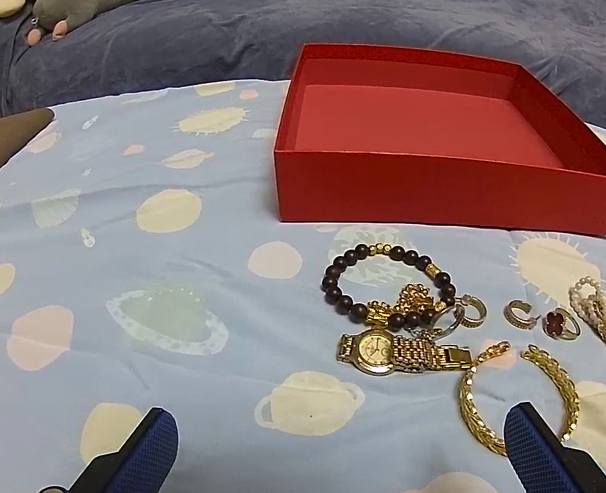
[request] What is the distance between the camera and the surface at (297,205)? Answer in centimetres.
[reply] About 23.9 cm
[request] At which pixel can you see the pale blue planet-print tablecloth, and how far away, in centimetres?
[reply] (14,265), 23.0 cm
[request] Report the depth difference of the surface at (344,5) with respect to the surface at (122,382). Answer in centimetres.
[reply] About 62.0 cm
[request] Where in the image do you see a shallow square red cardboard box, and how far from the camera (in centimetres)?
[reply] (446,186), 22.3 cm
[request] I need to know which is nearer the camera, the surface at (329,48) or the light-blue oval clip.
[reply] No light-blue oval clip in this image
